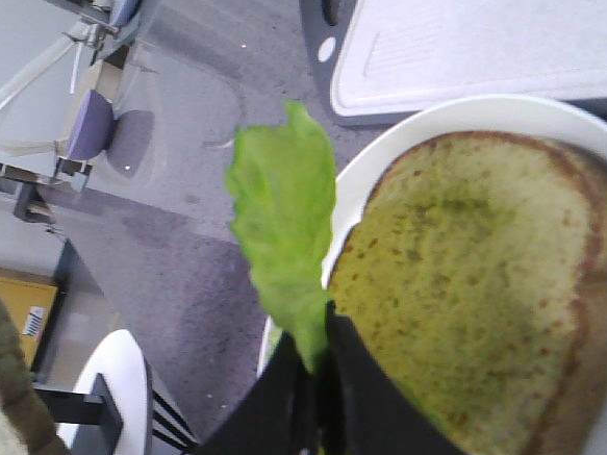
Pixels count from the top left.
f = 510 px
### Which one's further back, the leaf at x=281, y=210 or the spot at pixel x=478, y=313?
the spot at pixel x=478, y=313

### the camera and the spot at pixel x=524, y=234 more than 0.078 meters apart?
yep

